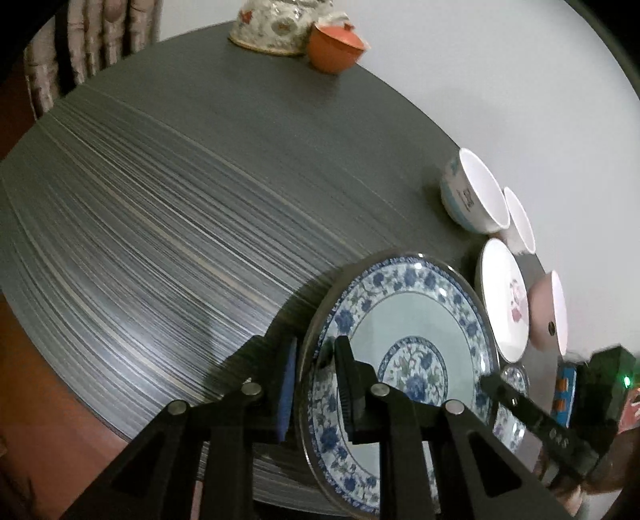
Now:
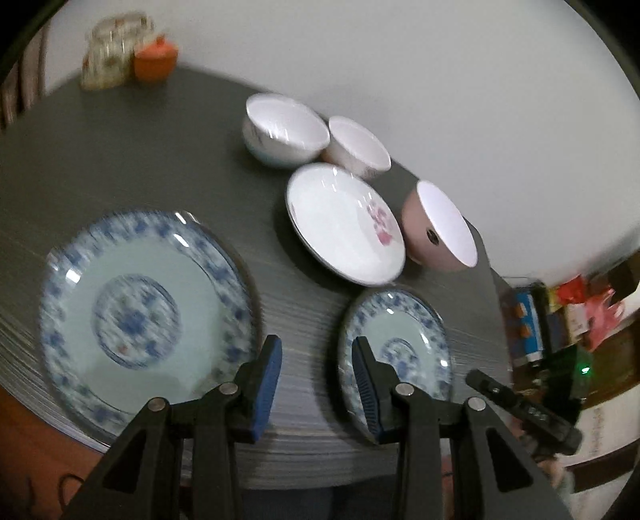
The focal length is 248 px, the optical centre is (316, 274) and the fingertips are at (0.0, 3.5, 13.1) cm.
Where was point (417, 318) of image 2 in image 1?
[517, 388]
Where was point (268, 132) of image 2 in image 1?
[482, 202]
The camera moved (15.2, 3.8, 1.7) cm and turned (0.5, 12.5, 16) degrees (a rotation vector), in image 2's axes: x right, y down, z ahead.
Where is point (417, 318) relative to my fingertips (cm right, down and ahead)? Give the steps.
Match in image 1: (517, 388)
Lens distortion: too large to triangulate
Depth by eye: about 30.5 cm
Right of the camera: about 13.3 cm
Down from the camera: about 5.7 cm
From the fingertips = (right, down, depth) - fingertips = (13.3, 5.7, 30.5) - (0.0, 3.5, 13.1) = (13.3, 2.2, 17.4) cm
Between the fingers? no
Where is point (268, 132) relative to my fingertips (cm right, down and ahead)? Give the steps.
Match in image 1: (482, 202)
Lens distortion: too large to triangulate
Depth by eye: about 23.5 cm
Right of the camera: about -5.3 cm
Down from the camera: about -15.6 cm
From the fingertips = (right, down, depth) - fingertips = (-5.3, -15.6, 23.5) - (0.0, 3.5, 13.1) = (-5.3, -19.1, 10.4) cm
Between the fingers? no
